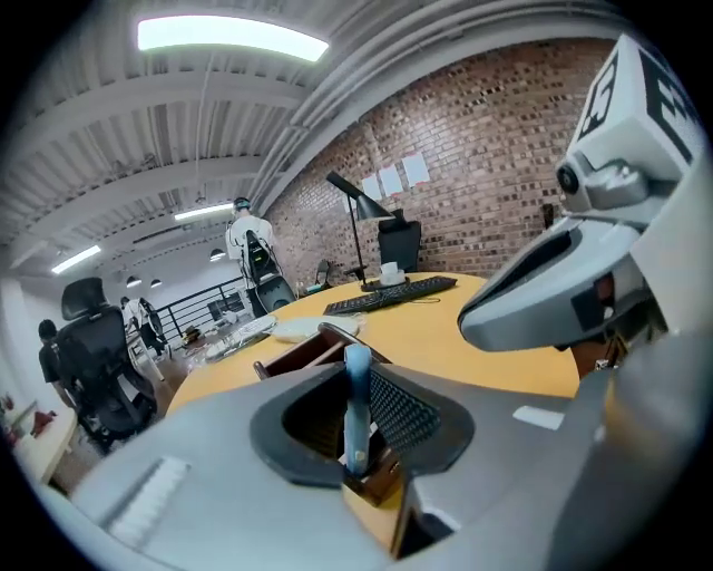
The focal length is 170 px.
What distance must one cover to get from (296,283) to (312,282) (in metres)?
0.74

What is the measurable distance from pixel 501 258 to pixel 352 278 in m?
1.93

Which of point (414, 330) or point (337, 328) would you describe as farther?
point (414, 330)

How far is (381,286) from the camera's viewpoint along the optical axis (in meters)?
0.70

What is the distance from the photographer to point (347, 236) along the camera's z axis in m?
2.36

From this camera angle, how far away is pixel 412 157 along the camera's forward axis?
1.38 meters

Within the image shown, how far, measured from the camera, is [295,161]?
2.51 meters

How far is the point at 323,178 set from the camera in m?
2.25

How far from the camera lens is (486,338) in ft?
0.25

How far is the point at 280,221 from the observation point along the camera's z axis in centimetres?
354.7

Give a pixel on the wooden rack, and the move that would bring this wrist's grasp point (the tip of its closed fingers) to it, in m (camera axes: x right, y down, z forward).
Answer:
(291, 355), offset (-0.087, 0.035, 0.079)

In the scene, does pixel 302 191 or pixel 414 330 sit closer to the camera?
pixel 414 330

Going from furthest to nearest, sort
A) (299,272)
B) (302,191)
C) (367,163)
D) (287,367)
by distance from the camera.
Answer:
(299,272) > (302,191) > (367,163) > (287,367)

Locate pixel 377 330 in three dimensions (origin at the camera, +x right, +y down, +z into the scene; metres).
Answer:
(0.051, 0.117, 0.402)

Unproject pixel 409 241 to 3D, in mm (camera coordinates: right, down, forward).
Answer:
(446, -351, 1352)

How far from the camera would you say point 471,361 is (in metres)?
0.22

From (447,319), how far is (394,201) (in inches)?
65.46

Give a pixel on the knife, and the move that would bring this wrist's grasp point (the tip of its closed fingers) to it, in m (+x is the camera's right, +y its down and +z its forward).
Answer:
[358,419], offset (-0.006, 0.047, -0.007)

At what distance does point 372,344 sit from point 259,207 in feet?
17.23
